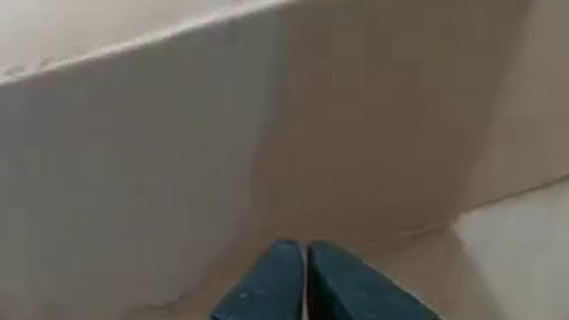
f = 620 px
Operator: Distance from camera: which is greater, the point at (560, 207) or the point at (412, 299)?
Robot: I'd go with the point at (560, 207).
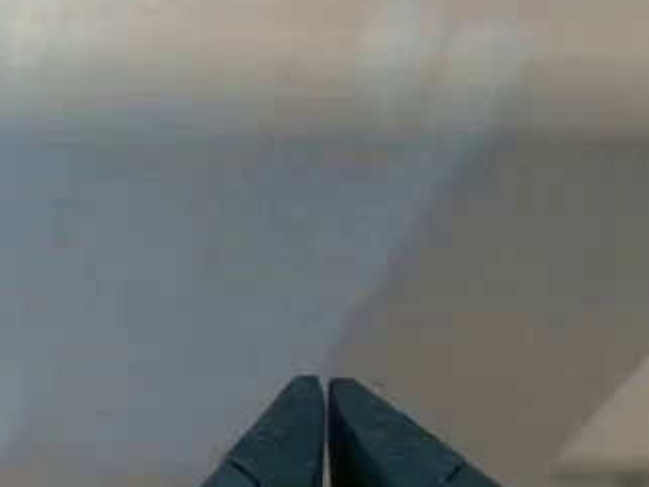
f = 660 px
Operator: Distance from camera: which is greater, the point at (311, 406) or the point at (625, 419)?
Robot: I'd go with the point at (625, 419).
